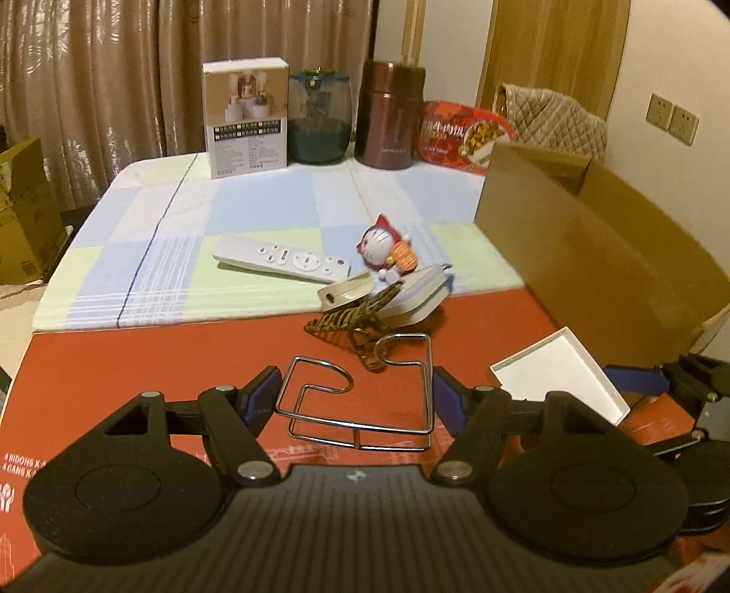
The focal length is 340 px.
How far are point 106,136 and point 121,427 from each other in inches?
63.45

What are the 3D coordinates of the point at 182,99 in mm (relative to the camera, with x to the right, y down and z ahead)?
(-690, -757, 1073)

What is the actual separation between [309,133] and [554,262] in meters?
0.425

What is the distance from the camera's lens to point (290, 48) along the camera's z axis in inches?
43.33

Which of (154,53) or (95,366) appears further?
(154,53)

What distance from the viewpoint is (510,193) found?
1.235ft

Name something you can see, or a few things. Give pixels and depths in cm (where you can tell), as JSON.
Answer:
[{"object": "brown flask", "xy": [392, 119], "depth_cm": 52.4}, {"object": "white remote", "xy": [283, 261], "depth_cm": 34.6}, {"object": "open cardboard box", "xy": [607, 255], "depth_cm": 24.6}, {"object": "white tray", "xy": [560, 370], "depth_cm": 20.8}, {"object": "white carton", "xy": [246, 113], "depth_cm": 45.9}, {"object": "braided cord", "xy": [351, 319]}]

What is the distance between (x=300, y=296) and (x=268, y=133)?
0.319m

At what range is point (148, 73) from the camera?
0.969 m

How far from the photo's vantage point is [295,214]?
0.444m

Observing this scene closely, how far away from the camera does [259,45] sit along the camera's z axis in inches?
41.63

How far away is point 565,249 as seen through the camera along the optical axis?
0.988 ft

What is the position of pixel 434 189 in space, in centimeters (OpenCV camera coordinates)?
(12.9, -16.7, 54.1)

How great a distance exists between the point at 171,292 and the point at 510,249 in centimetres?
39.7

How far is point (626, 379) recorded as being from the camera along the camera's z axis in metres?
0.178

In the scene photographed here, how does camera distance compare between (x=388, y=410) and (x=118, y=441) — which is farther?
(x=388, y=410)

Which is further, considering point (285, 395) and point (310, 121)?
point (310, 121)

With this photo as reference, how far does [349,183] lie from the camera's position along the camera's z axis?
53.0cm
